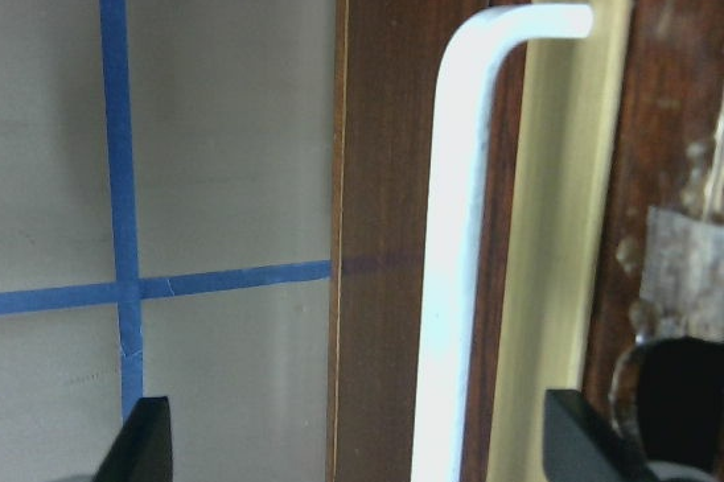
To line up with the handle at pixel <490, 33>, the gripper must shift right.
